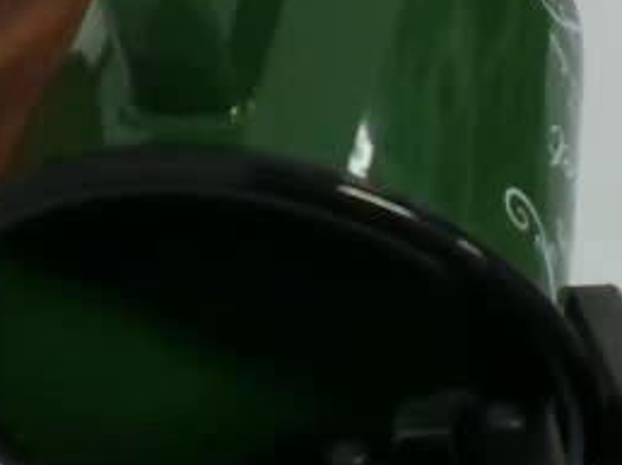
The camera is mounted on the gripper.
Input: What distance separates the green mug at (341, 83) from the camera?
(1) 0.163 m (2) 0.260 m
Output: 1
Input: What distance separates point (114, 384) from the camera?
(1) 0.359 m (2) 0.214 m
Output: 2
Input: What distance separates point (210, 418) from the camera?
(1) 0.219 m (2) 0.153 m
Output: 1
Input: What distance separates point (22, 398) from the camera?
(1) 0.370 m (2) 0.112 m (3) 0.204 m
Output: 3
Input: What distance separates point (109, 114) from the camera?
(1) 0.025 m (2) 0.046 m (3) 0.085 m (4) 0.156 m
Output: 4
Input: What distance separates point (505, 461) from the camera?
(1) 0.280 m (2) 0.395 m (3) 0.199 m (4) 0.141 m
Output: 4
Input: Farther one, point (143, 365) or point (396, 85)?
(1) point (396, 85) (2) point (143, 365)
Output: 2
